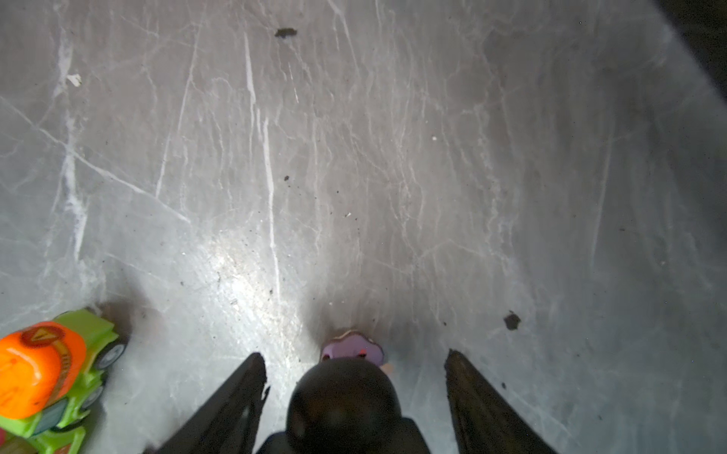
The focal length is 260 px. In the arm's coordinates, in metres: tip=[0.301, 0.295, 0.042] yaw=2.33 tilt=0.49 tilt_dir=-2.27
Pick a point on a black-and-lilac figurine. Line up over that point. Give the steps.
Black-and-lilac figurine: at (341, 396)
Spot straight below the gripper: (352, 364)
Offset right in the image ≈ -0.002 m
Offset up in the image ≈ 0.001 m
Image right, in the arm's axes = (cos(yaw), sin(yaw)) = (cos(2.33), sin(2.33)) = (-0.688, 0.725)
Image up, in the arm's axes = (-sin(yaw), cos(yaw)) = (-0.725, -0.688)
Move = offset right * image right + offset up * image up = -0.002 * (-0.688, 0.725) + 0.001 * (-0.725, -0.688) = (0.001, -0.002) m
Goal = tip + move = (0.301, 0.295) + (0.001, -0.002) = (0.302, 0.293) m
Length of the move = sqrt(0.001^2 + (-0.002)^2) = 0.002 m
Already lined up (within 0.02 m)? 0.002 < 0.02, so yes
